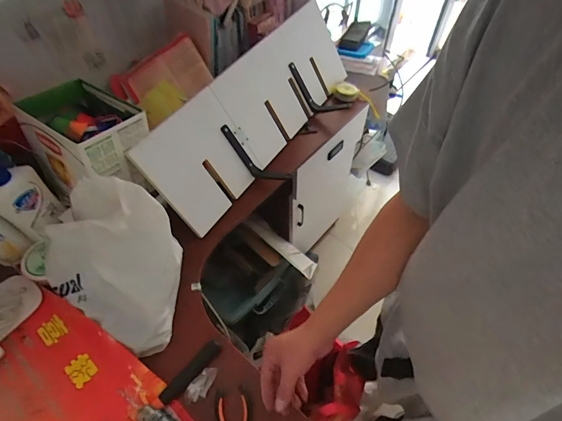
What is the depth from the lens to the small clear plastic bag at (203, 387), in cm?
61.0
